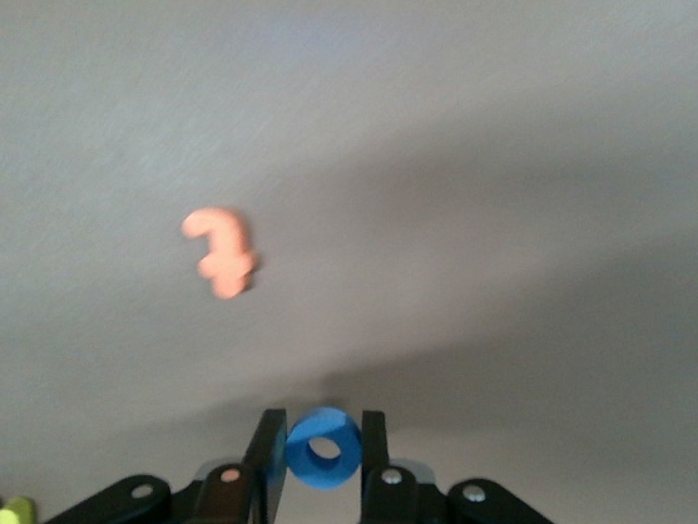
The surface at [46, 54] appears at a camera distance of 6.5 in.
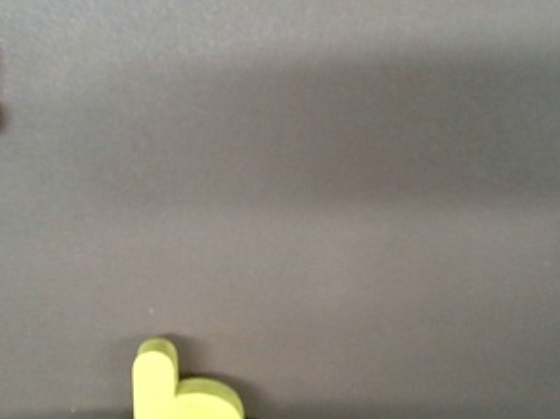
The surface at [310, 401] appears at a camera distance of 6.2 in.
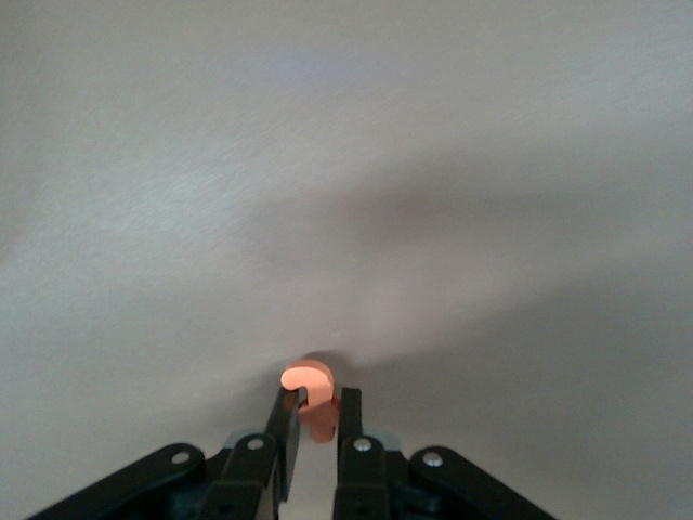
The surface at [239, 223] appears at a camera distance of 6.4 in.
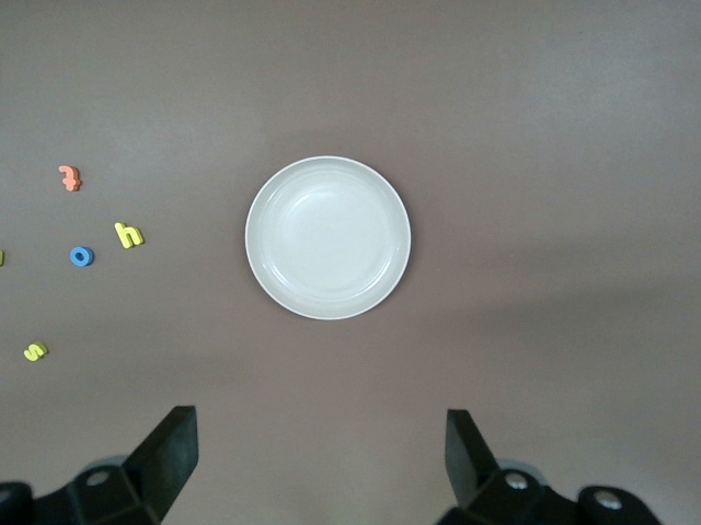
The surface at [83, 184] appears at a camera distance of 20.8 in.
